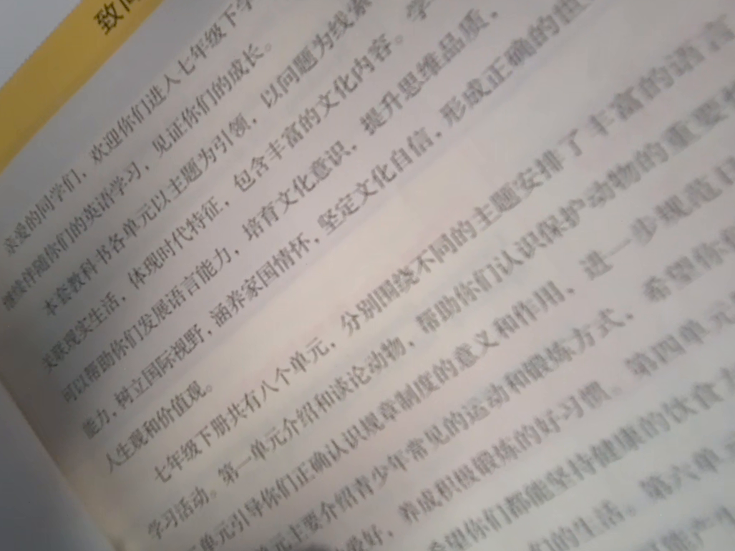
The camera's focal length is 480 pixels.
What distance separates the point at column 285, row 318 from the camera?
9.2 centimetres.
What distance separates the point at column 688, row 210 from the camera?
9.6 centimetres.
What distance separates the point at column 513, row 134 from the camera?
9.5 centimetres.
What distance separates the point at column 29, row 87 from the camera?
9.5 centimetres.
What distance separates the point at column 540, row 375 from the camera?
9.6 centimetres.
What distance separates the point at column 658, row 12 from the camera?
9.5 centimetres.
